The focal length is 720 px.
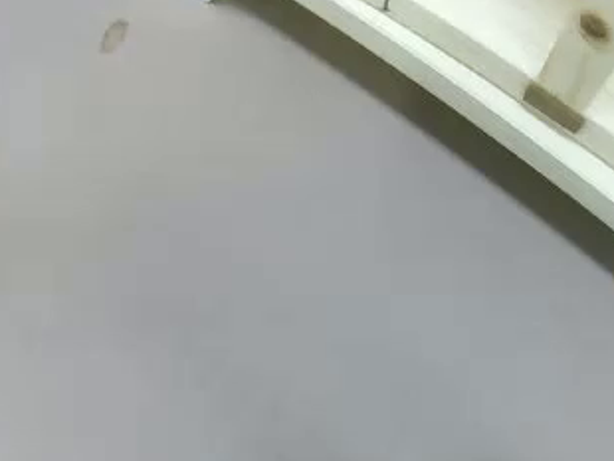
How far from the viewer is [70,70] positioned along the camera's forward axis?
0.293 meters

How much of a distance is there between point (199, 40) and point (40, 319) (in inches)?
5.06

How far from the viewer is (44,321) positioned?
26.1cm

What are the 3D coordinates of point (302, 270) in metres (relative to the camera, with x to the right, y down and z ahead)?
(-0.002, 0.014, 0.262)

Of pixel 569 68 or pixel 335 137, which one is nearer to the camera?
pixel 569 68

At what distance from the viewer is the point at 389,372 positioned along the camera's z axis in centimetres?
24.9

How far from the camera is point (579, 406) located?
0.795 feet

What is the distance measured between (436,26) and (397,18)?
16 millimetres

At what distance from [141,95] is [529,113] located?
0.155 metres

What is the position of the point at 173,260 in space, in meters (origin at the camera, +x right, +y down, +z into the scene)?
(-0.050, 0.010, 0.266)

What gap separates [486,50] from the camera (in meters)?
0.211

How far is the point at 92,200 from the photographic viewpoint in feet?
0.900

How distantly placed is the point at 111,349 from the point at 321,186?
98mm

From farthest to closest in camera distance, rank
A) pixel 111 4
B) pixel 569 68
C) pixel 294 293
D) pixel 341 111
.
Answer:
pixel 111 4 → pixel 341 111 → pixel 294 293 → pixel 569 68

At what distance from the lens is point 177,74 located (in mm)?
289

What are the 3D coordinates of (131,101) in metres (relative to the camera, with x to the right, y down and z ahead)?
(-0.072, -0.053, 0.287)

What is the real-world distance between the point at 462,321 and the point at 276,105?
11.1 centimetres

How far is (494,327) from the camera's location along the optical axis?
0.829 feet

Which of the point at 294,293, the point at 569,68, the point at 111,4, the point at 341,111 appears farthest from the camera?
the point at 111,4

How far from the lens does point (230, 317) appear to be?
10.16 inches

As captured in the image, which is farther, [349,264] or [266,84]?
[266,84]

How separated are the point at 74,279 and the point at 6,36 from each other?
12.3cm
